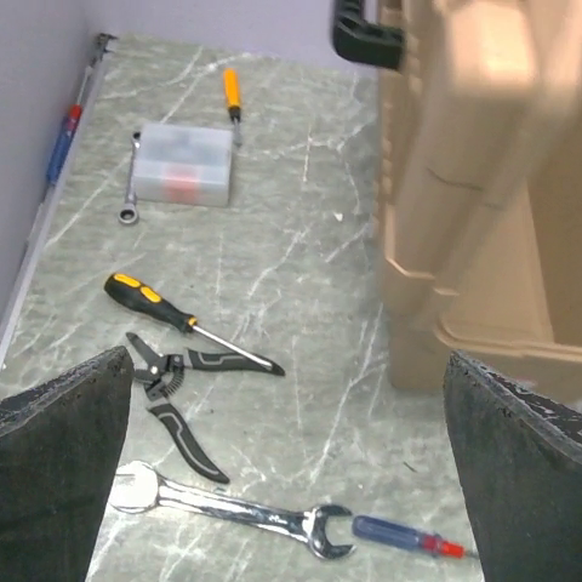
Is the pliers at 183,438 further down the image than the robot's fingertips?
yes
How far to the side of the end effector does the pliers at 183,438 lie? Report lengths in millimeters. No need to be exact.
113 mm left
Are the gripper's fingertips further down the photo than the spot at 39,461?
no
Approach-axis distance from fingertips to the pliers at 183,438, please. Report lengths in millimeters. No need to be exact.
123 mm
